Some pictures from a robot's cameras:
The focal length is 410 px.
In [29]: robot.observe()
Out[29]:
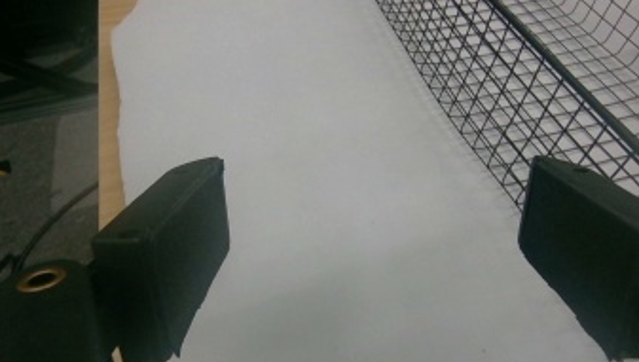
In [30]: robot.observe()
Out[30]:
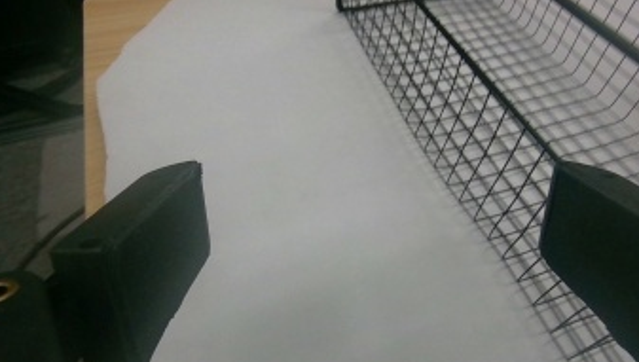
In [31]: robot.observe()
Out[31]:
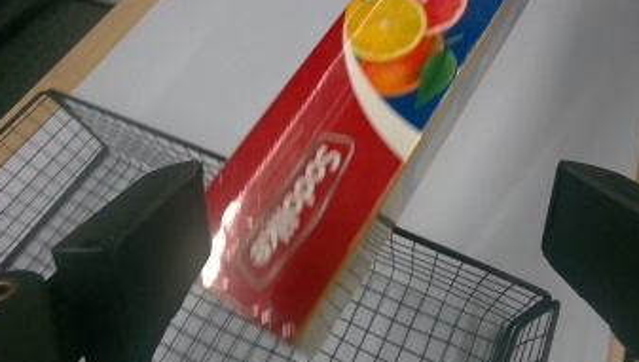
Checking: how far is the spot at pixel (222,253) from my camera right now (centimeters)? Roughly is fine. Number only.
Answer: 13
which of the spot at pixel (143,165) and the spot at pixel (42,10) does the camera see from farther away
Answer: spot at pixel (42,10)
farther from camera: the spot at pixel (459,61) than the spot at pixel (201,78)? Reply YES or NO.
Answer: NO
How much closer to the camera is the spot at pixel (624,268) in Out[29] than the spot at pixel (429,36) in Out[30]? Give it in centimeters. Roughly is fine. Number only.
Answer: 26
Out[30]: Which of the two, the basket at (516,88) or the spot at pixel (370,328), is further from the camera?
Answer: basket at (516,88)
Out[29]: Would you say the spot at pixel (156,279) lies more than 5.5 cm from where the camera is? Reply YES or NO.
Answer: YES
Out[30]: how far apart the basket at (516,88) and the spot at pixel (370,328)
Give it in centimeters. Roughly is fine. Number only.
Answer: 21
